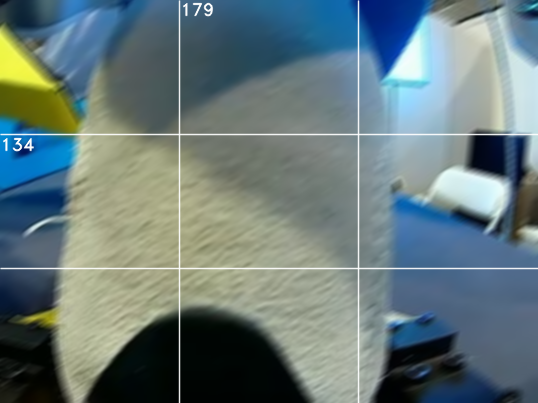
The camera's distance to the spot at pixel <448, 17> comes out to 4007 mm.
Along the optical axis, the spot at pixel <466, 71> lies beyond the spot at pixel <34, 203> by 1872 mm.
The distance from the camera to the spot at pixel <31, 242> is 206 mm.
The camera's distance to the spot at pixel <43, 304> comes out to 138 mm.
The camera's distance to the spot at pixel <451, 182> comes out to 1199 mm.
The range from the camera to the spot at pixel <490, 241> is 319 mm.
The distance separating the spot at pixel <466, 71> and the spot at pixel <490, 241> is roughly 2579 mm.
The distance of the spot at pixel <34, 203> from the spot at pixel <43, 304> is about 234 mm.
